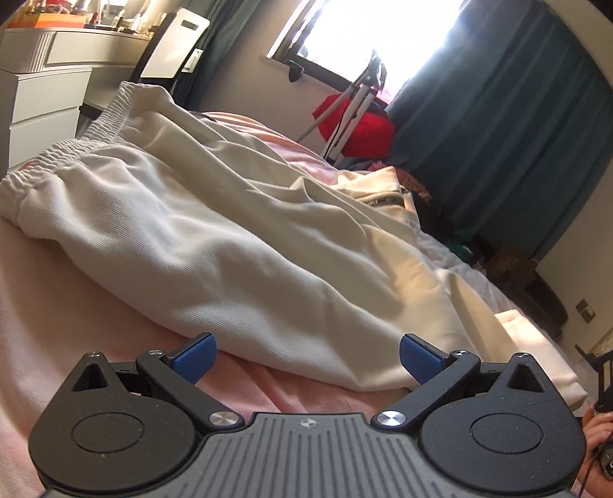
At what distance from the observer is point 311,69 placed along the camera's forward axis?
144.2cm

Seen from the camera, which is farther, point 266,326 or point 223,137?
point 223,137

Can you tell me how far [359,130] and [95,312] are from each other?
133.0 centimetres

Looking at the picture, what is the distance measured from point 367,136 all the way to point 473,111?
766 mm

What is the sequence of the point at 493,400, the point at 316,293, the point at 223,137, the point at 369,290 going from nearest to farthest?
the point at 493,400, the point at 316,293, the point at 369,290, the point at 223,137

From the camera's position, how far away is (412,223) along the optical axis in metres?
0.46

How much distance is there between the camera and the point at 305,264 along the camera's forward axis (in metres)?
0.30

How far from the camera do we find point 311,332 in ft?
0.73

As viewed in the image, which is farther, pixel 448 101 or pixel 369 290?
pixel 448 101

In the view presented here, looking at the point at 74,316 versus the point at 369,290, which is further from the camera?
the point at 369,290

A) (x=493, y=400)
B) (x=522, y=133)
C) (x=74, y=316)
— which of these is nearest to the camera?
(x=493, y=400)

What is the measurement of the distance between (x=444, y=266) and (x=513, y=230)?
59.25 inches

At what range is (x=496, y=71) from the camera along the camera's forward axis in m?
1.13

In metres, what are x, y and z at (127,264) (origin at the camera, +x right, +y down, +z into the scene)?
(-0.114, -0.002, 0.152)

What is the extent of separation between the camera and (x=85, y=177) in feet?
0.49

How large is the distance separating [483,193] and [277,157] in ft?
5.43

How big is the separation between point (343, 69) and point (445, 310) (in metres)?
1.75

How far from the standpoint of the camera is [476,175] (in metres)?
1.50

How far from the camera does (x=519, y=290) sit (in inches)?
44.61

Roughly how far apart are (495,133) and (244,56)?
161.4cm

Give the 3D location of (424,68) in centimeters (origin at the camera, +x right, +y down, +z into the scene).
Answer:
(64.9, -112.7, 123.2)

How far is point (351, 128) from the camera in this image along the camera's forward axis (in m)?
1.22

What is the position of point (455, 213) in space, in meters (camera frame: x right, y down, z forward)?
(0.928, -0.346, 1.637)
